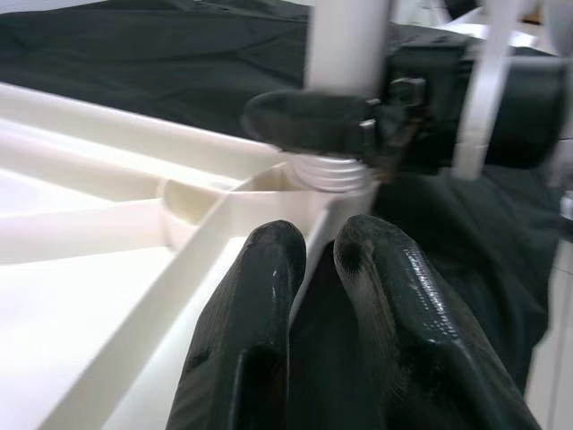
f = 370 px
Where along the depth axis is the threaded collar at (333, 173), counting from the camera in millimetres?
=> In this image, the depth of the threaded collar at (333, 173) is roughly 173 millimetres.
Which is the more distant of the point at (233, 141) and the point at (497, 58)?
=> Between the point at (233, 141) and the point at (497, 58), the more distant from the lens is the point at (233, 141).
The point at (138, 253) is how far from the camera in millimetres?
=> From the lens, the point at (138, 253) is about 197 millimetres away.
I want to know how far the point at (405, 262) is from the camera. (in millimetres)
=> In this image, the depth of the point at (405, 262) is roughly 70 millimetres.
